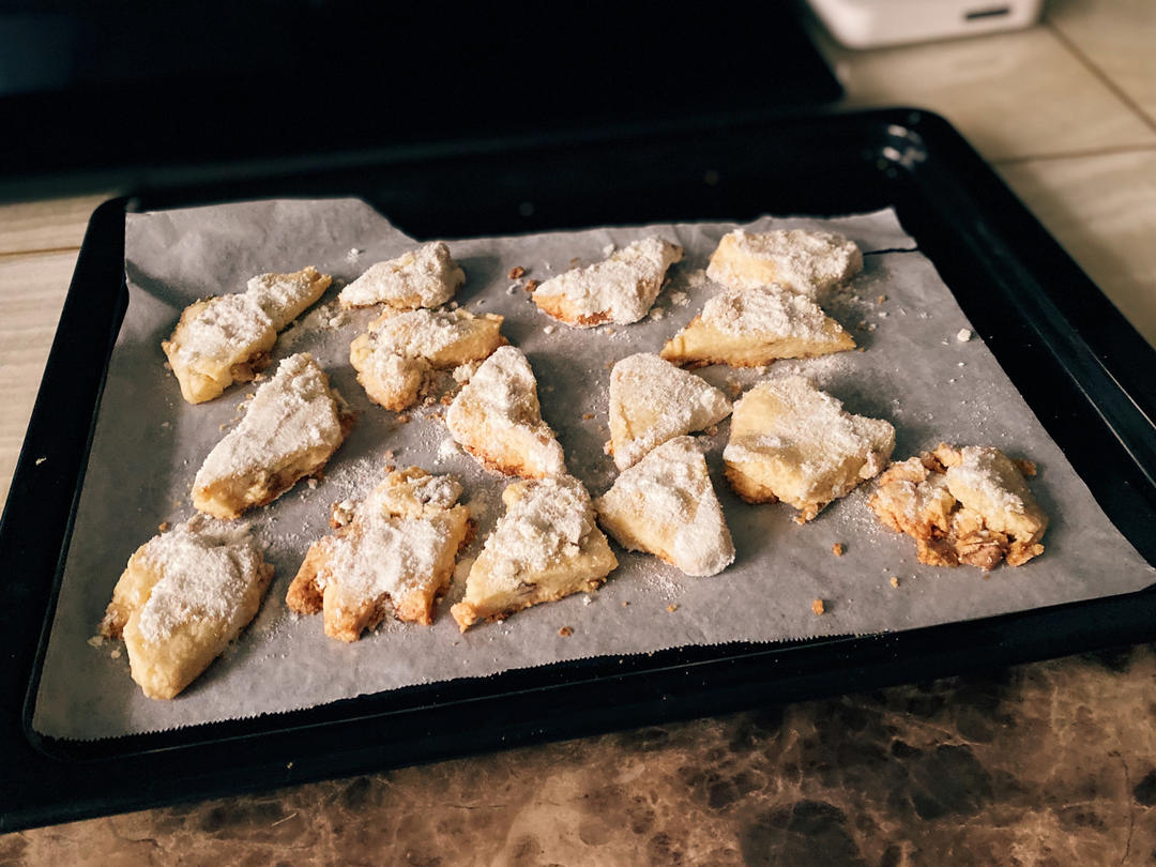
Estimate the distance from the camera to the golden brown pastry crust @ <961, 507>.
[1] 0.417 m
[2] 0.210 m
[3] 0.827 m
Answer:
1
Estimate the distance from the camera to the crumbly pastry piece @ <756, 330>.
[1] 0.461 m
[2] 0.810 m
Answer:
1
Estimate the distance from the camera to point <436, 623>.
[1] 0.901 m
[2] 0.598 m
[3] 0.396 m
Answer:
3
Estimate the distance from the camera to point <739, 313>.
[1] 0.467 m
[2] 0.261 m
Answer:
1
